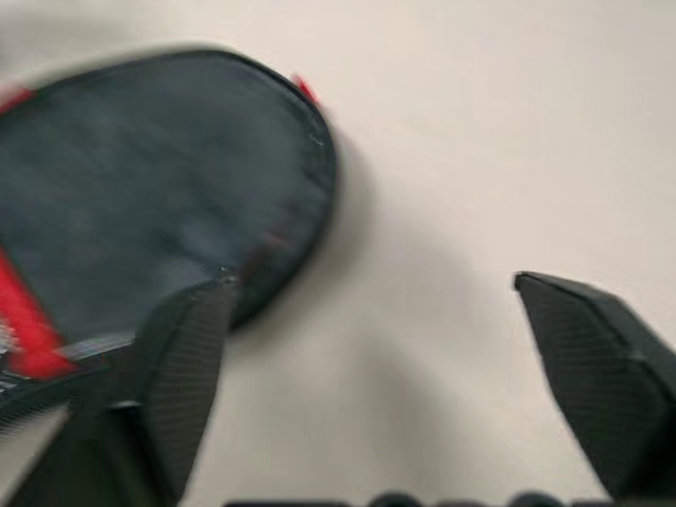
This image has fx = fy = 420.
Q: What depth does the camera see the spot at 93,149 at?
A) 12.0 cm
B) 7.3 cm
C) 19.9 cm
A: C
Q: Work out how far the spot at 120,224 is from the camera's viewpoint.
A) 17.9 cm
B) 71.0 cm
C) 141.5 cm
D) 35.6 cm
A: A
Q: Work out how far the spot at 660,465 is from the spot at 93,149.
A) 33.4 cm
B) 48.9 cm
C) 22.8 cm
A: C
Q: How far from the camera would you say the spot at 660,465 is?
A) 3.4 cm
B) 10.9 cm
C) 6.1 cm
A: C
